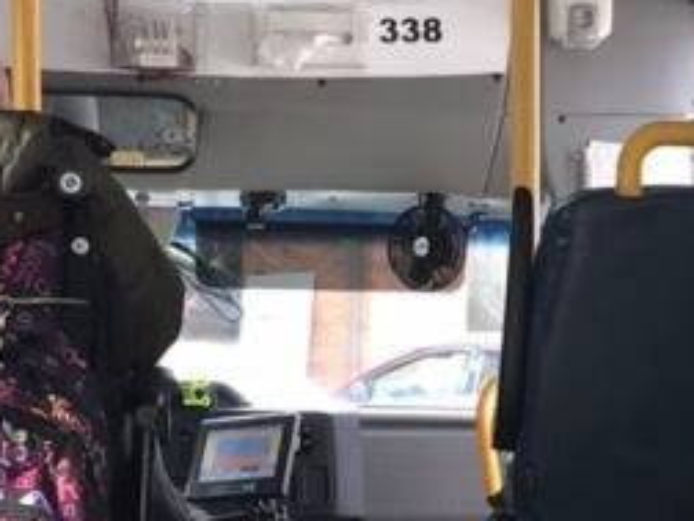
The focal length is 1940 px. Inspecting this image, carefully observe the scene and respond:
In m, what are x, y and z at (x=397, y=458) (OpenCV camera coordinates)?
(0.16, 0.63, 6.20)

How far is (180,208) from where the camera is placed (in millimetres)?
5763

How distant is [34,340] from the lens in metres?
2.28

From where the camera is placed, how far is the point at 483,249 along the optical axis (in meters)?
5.97

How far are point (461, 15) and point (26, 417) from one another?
11.6 ft

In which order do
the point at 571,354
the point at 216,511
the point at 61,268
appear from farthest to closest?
the point at 216,511 > the point at 571,354 > the point at 61,268

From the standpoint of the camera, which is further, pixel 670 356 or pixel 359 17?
pixel 359 17

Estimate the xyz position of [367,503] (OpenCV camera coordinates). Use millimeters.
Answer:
(66, 772, 6168)

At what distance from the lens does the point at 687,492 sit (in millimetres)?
3642

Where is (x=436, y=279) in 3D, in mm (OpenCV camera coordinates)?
(272, 60, 5929)

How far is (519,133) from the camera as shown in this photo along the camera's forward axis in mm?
3961

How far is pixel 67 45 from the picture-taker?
534cm

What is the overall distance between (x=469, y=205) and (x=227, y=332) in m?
0.84

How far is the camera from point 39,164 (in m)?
2.33

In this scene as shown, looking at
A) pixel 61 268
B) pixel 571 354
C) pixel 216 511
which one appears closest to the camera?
pixel 61 268

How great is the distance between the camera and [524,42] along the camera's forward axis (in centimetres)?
395

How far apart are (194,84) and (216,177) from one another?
0.29 metres

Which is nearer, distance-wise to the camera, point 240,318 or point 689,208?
point 689,208

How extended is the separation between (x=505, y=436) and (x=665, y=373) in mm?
328

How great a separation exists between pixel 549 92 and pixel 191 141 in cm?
110

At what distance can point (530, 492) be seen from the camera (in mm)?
3673

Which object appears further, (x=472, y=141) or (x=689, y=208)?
(x=472, y=141)

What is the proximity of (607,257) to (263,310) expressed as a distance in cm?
248
